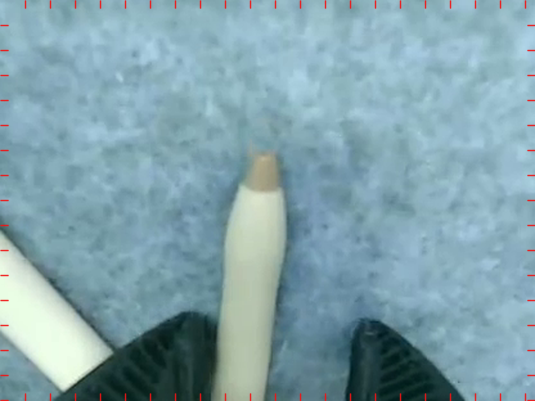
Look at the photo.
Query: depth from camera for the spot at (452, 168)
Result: Approx. 105 mm
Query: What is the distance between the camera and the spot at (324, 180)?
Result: Approx. 105 mm
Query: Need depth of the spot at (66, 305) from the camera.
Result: Approx. 111 mm
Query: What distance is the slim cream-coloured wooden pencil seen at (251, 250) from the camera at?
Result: Approx. 102 mm
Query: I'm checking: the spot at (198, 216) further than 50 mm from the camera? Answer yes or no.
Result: Yes
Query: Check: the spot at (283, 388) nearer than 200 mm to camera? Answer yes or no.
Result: Yes
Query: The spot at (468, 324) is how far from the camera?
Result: Approx. 119 mm
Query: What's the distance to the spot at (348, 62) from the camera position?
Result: Approx. 96 mm
